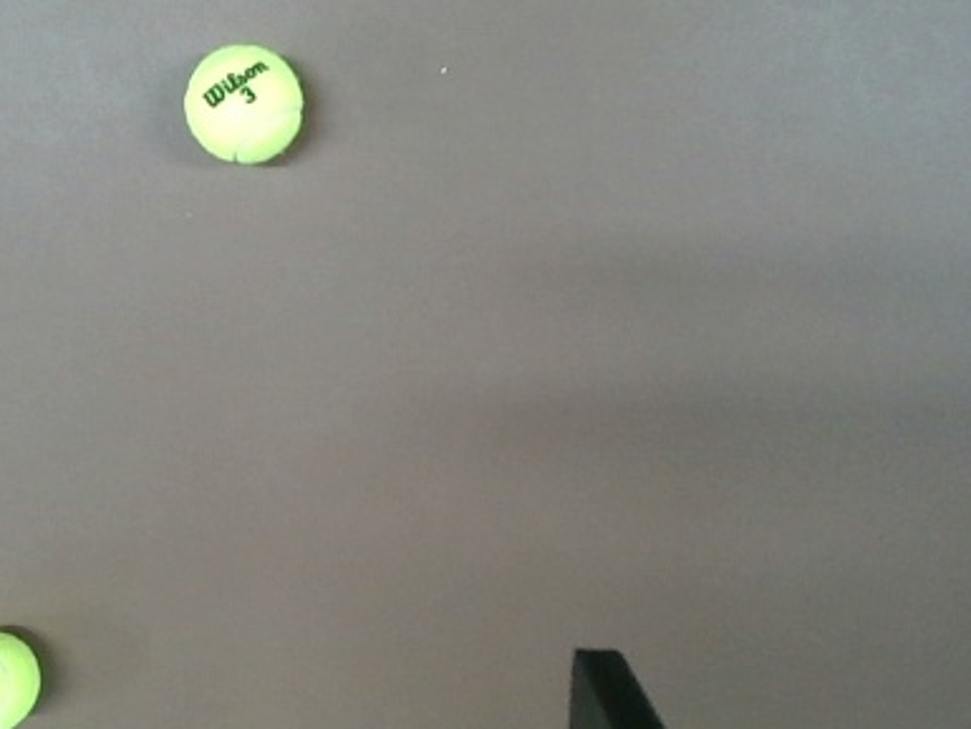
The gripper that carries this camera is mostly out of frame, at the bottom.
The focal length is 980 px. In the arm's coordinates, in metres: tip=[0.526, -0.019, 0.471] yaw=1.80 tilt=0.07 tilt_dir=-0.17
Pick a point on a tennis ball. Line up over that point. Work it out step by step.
Tennis ball: at (245, 102)
Where the gripper would land: (350, 318)
Offset right in the picture ~ -0.054 m
Offset up in the picture ~ 0.134 m
Picture right, in the arm's axes = (cos(yaw), sin(yaw)) = (cos(1.80), sin(1.80)) = (-0.227, 0.974)
Picture up, in the arm's axes = (-sin(yaw), cos(yaw)) = (-0.974, -0.227)
Move = offset right * picture right + offset up * picture up = -0.054 * (-0.227, 0.974) + 0.134 * (-0.974, -0.227) = (-0.118, -0.083) m
Goal = tip + move = (0.526, -0.019) + (-0.118, -0.083) = (0.408, -0.102) m
Distance to move = sqrt((-0.118)**2 + (-0.083)**2) = 0.144 m
Lined up already (within 0.02 m)? 0.144 >= 0.02, so no
